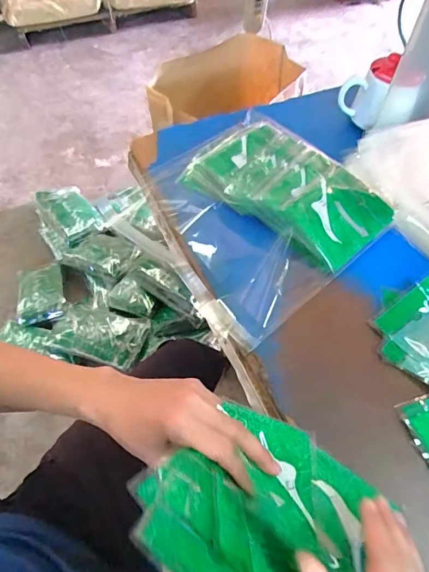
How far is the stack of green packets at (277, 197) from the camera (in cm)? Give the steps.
Edges: (208, 142), (371, 242)
True span ≈ 26.4 cm
Apparent span = √((371 - 208)² + (242 - 142)²) = 191 px
Focal length ≈ 410 px
Depth = focal length × true span / apparent span = 410 × 26.4 / 191 = 56.7 cm
